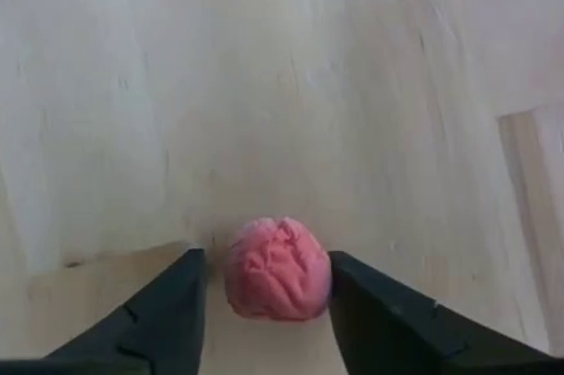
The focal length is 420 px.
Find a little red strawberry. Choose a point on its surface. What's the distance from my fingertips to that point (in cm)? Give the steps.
Where the fingertips would meet: at (278, 270), depth ≈ 10.9 cm
Little red strawberry: at (276, 268), depth ≈ 8.6 cm
Ahead = object depth - fingertip depth = 8.6 - 10.9 = -2.3 cm
Right of the fingertips ≈ -0.3 cm
Down from the fingertips ≈ -0.4 cm
Straight-line distance = √(ahead² + right² + down²) = √((-2.3)² + (-0.3)² + (-0.4)²) = 2.4 cm
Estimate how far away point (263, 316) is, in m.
0.089
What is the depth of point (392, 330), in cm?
7.3
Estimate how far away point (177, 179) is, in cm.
10.9
